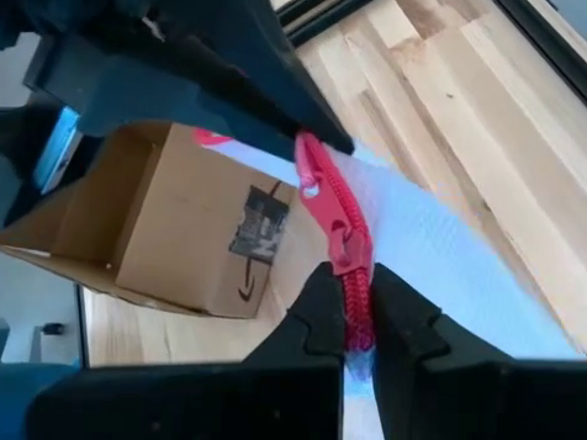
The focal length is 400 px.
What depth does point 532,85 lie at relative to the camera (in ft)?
1.468

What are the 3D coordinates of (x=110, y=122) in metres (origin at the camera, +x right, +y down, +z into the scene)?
(-0.064, -0.034, 0.143)

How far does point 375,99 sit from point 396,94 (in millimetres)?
28

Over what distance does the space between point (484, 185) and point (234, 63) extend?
385 mm

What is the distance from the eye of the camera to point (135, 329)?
584 millimetres

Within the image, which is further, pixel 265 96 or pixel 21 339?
pixel 21 339

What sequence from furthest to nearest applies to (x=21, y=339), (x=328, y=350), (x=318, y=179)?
(x=21, y=339), (x=318, y=179), (x=328, y=350)

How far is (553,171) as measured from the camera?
1.341ft

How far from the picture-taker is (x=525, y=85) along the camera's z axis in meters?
0.451

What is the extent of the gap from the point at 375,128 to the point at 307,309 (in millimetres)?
474

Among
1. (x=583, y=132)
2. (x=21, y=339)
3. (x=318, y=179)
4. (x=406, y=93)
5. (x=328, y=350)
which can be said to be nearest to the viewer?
(x=328, y=350)

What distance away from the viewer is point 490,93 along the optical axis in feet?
1.531

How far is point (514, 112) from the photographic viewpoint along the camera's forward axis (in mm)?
447

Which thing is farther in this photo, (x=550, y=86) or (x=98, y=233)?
(x=98, y=233)

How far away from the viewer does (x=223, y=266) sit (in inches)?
17.02

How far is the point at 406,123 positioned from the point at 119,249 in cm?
45.4

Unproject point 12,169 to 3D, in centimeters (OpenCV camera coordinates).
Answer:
(-9.6, -1.7, 14.1)

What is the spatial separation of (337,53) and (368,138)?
158mm

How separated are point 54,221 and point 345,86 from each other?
0.425 meters

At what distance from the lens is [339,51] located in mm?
584

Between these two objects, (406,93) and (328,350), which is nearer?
(328,350)

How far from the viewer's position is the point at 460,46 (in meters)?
0.503

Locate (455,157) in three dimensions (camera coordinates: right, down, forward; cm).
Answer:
(19.3, -7.5, 46.0)
